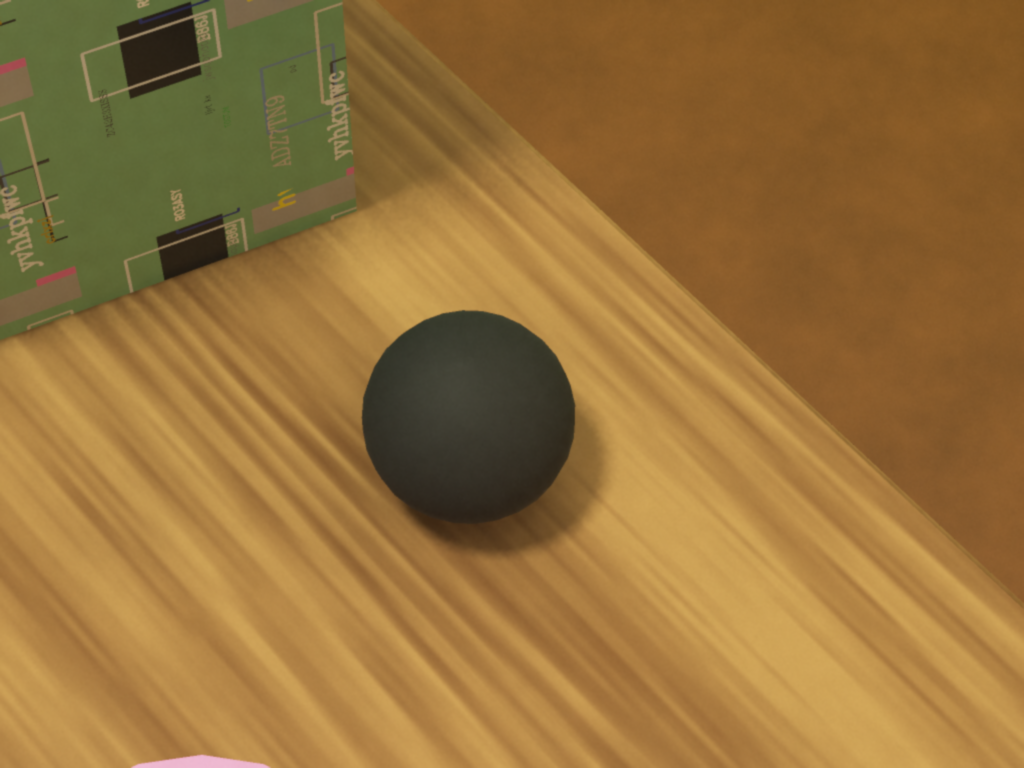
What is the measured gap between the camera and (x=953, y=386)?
159.4 cm

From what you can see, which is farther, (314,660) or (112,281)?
(112,281)

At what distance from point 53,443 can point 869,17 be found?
1.268 m

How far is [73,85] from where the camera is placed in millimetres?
503

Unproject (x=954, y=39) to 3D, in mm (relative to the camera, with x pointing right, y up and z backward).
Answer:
(298, 232, -1735)

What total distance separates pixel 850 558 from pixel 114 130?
0.176 m

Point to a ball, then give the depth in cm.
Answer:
(468,417), 50.7 cm

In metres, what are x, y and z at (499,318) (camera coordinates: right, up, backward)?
(-0.003, 0.013, -0.523)

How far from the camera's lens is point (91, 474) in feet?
1.793

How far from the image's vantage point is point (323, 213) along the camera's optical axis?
57.6cm

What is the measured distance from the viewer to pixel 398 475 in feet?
1.696

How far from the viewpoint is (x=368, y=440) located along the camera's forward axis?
1.713 ft

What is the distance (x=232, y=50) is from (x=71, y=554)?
0.110m

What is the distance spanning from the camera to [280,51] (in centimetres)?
52.3

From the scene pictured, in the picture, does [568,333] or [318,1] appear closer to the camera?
[318,1]

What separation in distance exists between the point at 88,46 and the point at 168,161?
0.150 ft

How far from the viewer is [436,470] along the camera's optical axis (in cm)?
51.1
